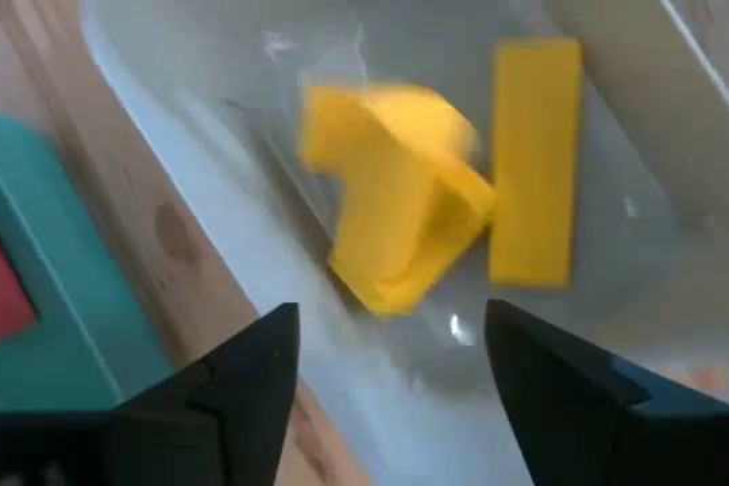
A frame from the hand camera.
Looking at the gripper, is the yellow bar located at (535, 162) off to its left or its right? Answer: Right, judging by the image.
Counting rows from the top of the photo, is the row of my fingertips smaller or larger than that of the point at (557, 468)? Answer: The row number is smaller for the fingertips.
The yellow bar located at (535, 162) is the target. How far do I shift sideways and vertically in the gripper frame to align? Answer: Shift 57 mm to the right and 27 mm up.
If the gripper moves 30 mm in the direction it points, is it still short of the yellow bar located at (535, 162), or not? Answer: Yes
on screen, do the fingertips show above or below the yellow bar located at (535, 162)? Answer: The fingertips appear below the yellow bar located at (535, 162) in the picture.
